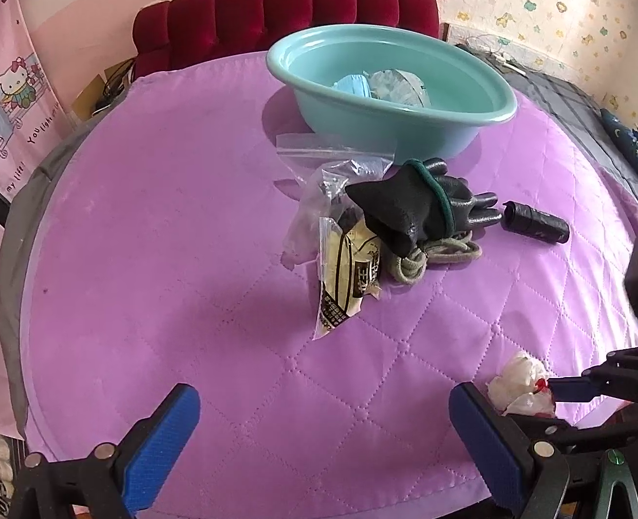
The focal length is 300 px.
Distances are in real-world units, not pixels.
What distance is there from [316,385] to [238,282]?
99 millimetres

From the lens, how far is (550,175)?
1.002 ft

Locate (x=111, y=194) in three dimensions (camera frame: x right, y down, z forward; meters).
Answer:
(-0.238, -0.083, 0.280)

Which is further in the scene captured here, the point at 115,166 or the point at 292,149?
the point at 115,166

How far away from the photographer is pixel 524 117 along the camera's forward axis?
37.9cm

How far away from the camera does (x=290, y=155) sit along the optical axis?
0.793ft

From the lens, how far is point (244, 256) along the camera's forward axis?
0.242 metres

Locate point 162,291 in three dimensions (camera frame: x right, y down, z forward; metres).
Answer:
(-0.130, 0.024, 0.224)

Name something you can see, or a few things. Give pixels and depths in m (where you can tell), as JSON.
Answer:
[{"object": "crinkled clear packet", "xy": [396, 87]}, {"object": "empty zip bag", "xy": [323, 150], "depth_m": 0.244}, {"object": "blue face mask", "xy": [352, 87], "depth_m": 0.301}]

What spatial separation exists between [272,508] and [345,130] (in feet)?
0.985

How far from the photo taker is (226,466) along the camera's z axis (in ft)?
0.525

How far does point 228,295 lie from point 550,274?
0.299 m

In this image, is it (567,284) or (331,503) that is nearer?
(331,503)

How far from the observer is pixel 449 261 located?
226 mm

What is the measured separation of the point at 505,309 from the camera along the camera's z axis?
0.218 metres

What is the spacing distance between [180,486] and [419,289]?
0.781 ft

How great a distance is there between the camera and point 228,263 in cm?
23.8

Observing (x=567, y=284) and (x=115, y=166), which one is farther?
(x=115, y=166)
